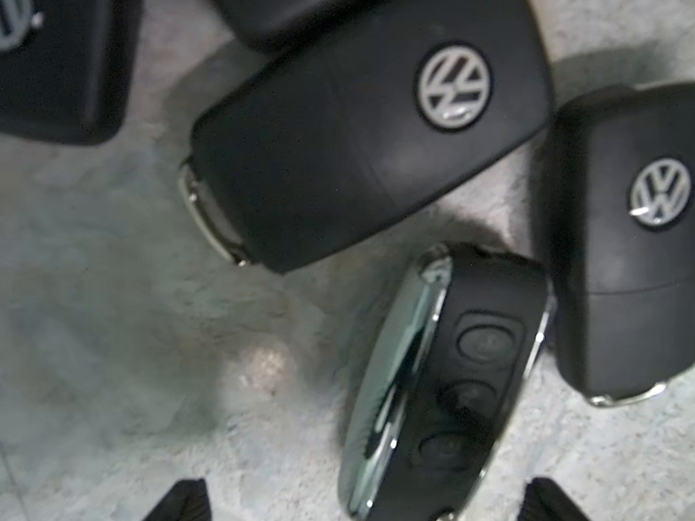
Need the closer of the surface at (315, 419) and the small black chrome-rimmed car key located at (448, 390) to the camera. Answer in a sentence.
The small black chrome-rimmed car key located at (448, 390) is nearer.
Tell me if the surface at (543, 303) is beyond 7 cm from the camera.
yes
please estimate depth for the surface at (91, 487)
Tell me briefly.
11.8 cm, roughly.
